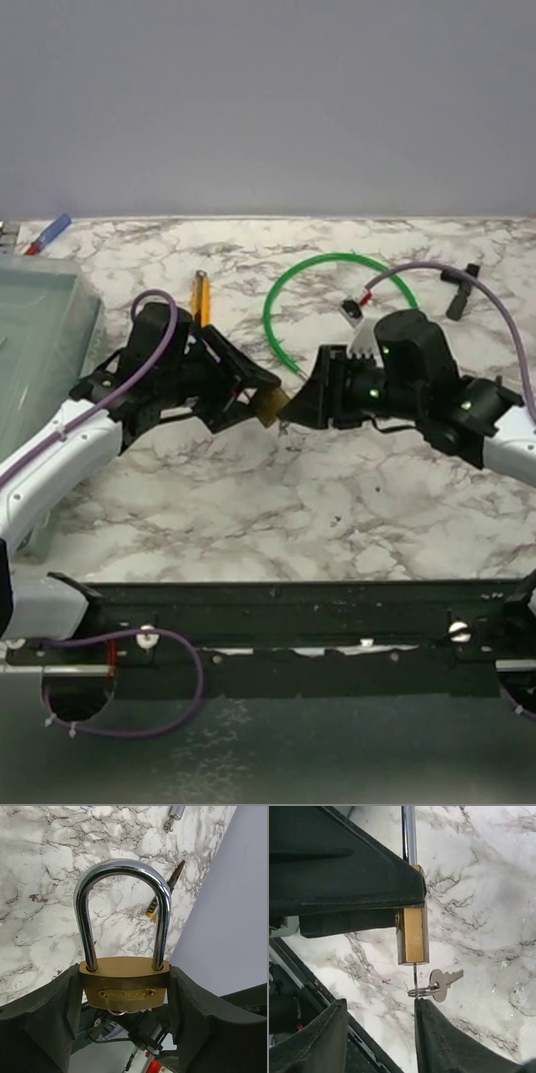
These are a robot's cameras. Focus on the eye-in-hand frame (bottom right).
How much approach distance remains between the fingertips and the padlock at 412,934? Roughly is fine. approximately 2 cm
With a tolerance of 1.6 cm, is the gripper pointed at the padlock at 412,934? (Y/N) N
